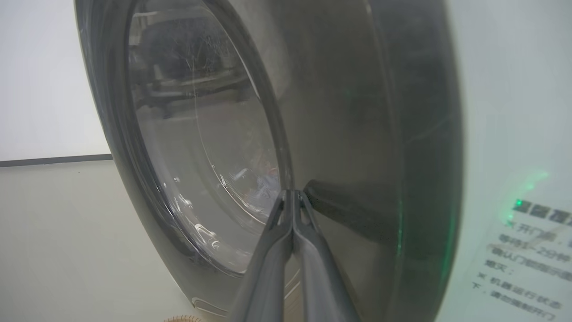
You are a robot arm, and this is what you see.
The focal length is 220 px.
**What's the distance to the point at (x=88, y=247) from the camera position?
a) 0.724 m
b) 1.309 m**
a) 0.724 m

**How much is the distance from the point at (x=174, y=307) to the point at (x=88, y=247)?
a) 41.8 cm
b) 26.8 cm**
a) 41.8 cm

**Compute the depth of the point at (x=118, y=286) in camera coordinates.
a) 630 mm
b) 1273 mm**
a) 630 mm

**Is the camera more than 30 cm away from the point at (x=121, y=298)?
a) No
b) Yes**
b) Yes

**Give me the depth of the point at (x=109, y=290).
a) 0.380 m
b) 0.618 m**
b) 0.618 m

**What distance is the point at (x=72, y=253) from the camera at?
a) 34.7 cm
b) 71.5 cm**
b) 71.5 cm

